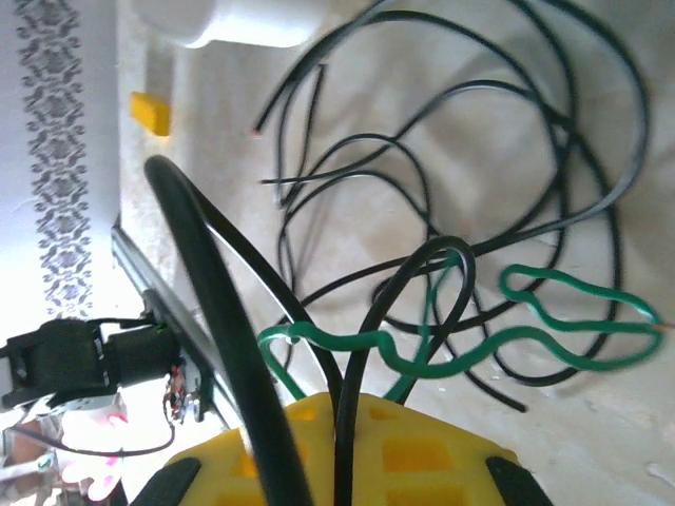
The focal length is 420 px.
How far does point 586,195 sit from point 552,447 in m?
0.090

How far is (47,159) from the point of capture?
60.2 cm

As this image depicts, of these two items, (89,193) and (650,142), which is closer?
(650,142)

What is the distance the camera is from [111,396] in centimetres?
41.8

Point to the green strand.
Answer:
(317, 335)

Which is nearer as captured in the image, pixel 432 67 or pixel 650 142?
pixel 650 142

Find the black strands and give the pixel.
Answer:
[448,246]

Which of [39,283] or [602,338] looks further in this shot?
[39,283]

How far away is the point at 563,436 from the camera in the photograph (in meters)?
0.145

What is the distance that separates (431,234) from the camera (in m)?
0.179

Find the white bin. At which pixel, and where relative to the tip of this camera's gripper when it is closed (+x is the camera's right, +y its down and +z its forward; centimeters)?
(265, 21), offset (-3.5, -14.7, 10.1)

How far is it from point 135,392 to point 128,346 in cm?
30.0

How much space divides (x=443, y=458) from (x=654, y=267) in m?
0.097

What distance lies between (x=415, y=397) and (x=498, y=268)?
0.259ft

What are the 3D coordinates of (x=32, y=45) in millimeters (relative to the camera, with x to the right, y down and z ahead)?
(-407, -282, 547)

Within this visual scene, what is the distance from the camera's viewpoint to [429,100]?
17.5 cm

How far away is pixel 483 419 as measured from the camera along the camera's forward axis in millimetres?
170

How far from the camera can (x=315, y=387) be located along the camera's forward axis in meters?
0.262

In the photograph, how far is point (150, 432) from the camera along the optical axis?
0.644m

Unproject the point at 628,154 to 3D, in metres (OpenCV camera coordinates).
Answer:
(0.086, -0.031, 0.122)
